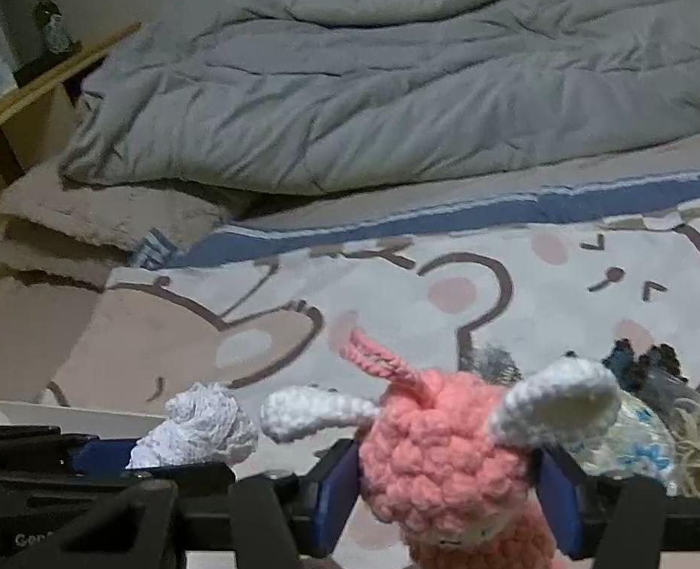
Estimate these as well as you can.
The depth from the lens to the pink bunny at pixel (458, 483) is 4.7 inches.
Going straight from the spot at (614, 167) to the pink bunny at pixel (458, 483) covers 23.5 inches.
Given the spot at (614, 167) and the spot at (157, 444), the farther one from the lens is the spot at (614, 167).
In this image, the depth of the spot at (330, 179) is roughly 30.2 inches.
